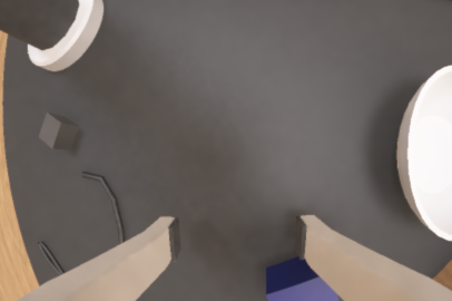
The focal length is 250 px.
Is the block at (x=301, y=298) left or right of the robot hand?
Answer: right
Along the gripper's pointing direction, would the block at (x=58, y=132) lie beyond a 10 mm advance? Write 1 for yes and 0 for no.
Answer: 1
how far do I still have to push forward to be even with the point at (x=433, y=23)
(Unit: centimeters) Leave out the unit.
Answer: 1.7
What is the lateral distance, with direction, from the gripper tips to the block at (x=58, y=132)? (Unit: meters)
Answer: left by 0.135
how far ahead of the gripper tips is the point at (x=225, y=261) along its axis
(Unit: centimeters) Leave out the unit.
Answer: 1.9
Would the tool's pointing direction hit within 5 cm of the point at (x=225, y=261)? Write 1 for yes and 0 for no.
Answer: 1
